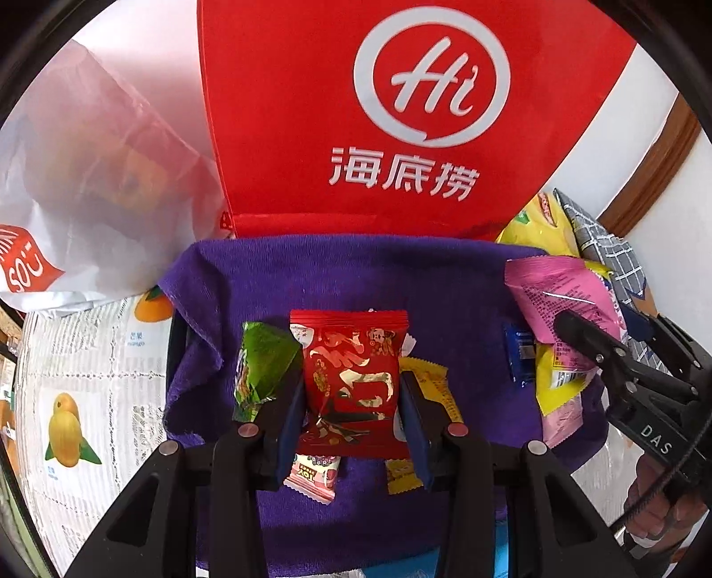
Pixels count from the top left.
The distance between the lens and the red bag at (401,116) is 11.4 cm.
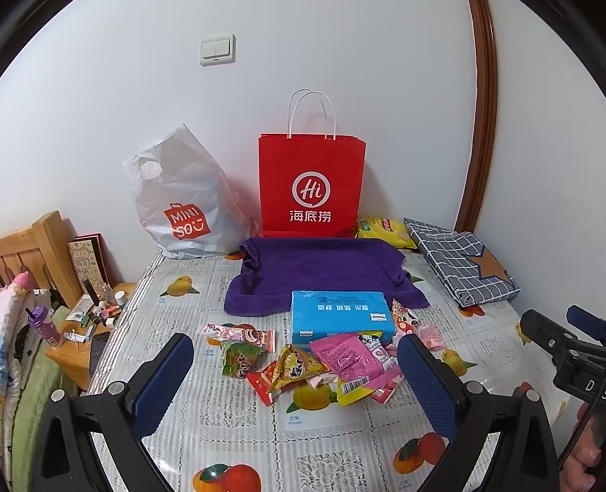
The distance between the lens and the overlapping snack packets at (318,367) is 28.9 cm.
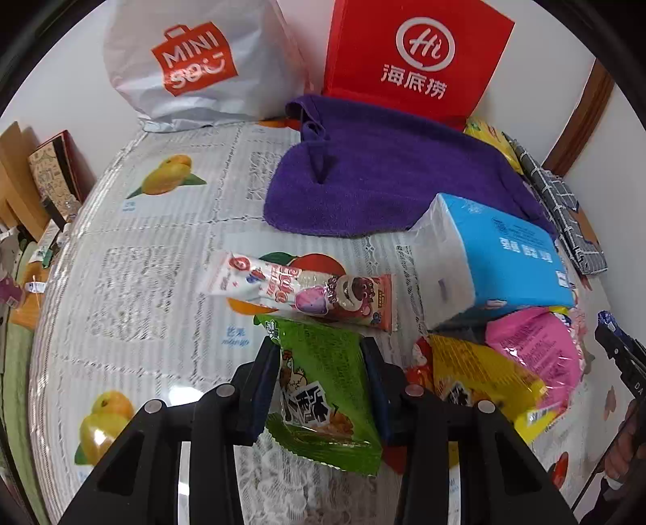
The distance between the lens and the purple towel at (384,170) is 24.3 cm.
